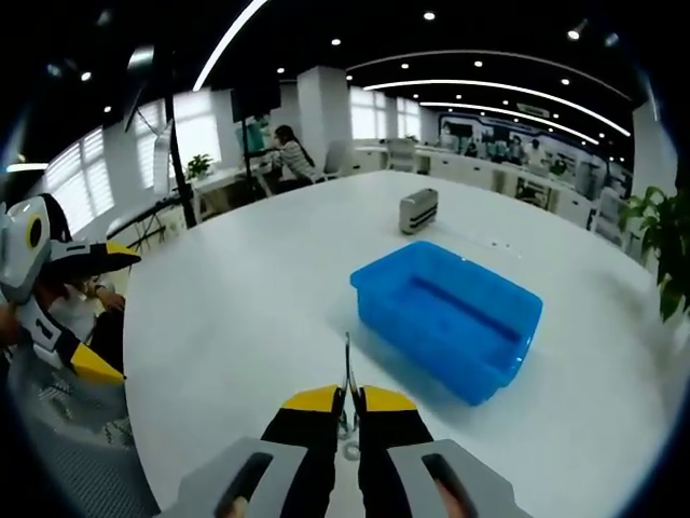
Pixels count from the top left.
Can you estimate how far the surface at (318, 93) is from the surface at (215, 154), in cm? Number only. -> 209.3
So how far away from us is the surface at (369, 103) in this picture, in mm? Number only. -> 4381
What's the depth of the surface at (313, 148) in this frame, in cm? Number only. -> 365.0
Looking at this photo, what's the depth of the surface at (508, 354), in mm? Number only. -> 176
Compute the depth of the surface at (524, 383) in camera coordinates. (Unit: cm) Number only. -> 14.7
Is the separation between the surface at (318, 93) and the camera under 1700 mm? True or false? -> false
